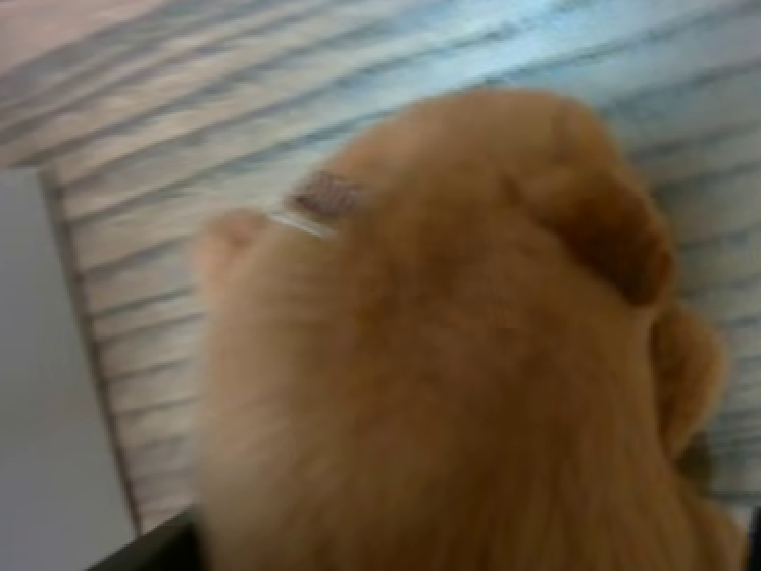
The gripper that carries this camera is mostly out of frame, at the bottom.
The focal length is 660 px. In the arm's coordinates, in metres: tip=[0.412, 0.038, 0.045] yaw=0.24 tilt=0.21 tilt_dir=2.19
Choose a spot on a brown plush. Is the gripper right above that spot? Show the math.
Brown plush: pixel (466, 368)
Where the gripper would land: (478, 544)
Gap right in the image ≈ -0.002 m
Gap up in the image ≈ 0.027 m
Image right, in the arm's axes = (cos(yaw), sin(yaw)) = (cos(0.24), sin(0.24)) = (0.971, 0.238)
Image up, in the arm's axes = (-sin(yaw), cos(yaw)) = (-0.238, 0.971)
Move = gap right * image right + gap up * image up = -0.002 * (0.971, 0.238) + 0.027 * (-0.238, 0.971) = (-0.008, 0.026) m
New position = tip + move = (0.412, 0.038) + (-0.008, 0.026) = (0.404, 0.064) m
Length of the move = sqrt((-0.008)^2 + 0.026^2) = 0.027 m
Lined up (within 0.02 m)? 0.027 >= 0.02, so no
